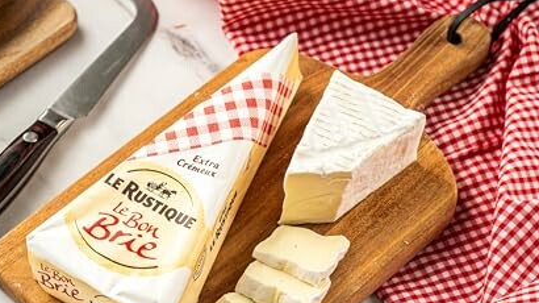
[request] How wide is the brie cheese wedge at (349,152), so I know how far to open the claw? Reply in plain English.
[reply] My estimate is 52 mm.
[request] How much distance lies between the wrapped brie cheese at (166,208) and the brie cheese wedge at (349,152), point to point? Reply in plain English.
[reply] Around 103 mm, point to point.
